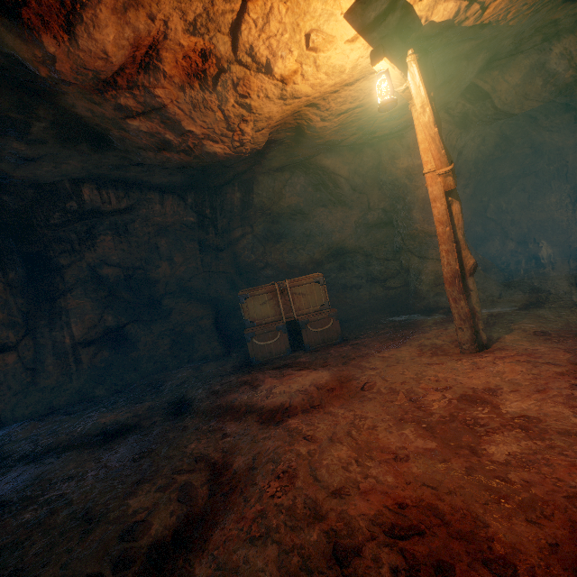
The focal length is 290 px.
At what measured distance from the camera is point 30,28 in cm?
283

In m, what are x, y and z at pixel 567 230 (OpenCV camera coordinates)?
(12.60, -2.63, 13.03)

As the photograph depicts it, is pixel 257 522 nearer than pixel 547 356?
Yes

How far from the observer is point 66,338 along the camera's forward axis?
23.7 feet

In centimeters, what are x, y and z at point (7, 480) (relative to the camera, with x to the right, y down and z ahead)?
(-362, 248, 372)

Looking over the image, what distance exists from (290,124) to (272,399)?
5.36m

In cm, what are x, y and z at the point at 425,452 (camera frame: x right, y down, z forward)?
(119, 142, 250)

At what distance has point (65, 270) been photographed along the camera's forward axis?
7797 millimetres

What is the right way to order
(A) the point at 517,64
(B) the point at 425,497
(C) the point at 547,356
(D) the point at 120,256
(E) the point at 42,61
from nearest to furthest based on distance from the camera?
1. (B) the point at 425,497
2. (E) the point at 42,61
3. (C) the point at 547,356
4. (A) the point at 517,64
5. (D) the point at 120,256

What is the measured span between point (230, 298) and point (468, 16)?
9.07 meters

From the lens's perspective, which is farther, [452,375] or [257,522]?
[452,375]

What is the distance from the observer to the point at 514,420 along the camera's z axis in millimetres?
2674

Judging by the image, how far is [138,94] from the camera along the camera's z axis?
14.1 ft

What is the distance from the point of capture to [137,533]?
7.25 ft

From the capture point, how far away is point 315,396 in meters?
4.18

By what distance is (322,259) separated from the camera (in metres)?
10.3

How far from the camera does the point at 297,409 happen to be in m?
3.94

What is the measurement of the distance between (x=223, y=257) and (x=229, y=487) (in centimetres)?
832

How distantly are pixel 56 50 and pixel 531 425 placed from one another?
5893mm

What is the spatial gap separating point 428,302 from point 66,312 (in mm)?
9738

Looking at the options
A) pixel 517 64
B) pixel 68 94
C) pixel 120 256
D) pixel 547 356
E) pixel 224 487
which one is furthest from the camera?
pixel 120 256

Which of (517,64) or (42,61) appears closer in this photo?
(42,61)

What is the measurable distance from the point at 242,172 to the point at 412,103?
214 inches
